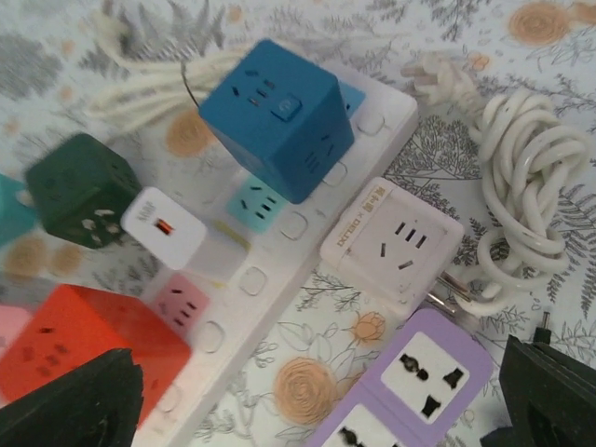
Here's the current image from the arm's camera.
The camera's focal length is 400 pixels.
| d(the beige cube adapter at pixel (391,244), the point at (142,197)) | 138mm |
| the point at (262,350) / the point at (420,299) distance | 114mm |
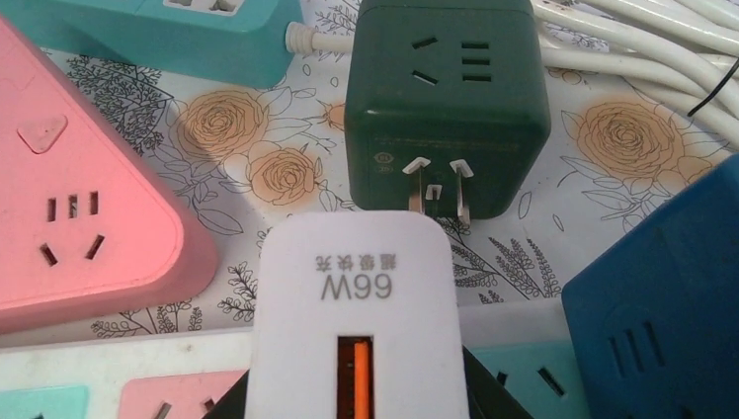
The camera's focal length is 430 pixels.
| d(the white charger at pixel (357,323), the green cube socket at pixel (447,87)) | 79mm |
| the point at (63,370) / the point at (274,183) distance | 91mm |
